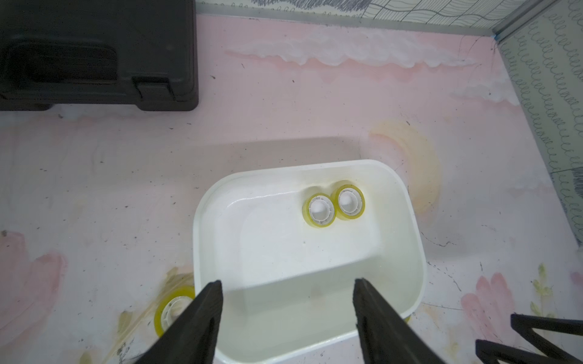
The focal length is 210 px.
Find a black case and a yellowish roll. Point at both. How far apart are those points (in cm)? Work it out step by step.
Black case: at (83, 51), depth ~ 21.3 cm
Yellowish roll: at (347, 196), depth ~ 29.6 cm
Gap in the image plane ~ 33.4 cm
Depth gap = 29.6 - 21.3 = 8.3 cm
Total distance = sqrt(gap in the image plane**2 + depth gap**2) = sqrt(33.4**2 + 8.3**2) = 34.4 cm
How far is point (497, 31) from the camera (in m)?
0.504
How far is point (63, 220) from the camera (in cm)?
22.1
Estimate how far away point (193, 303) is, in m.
0.079
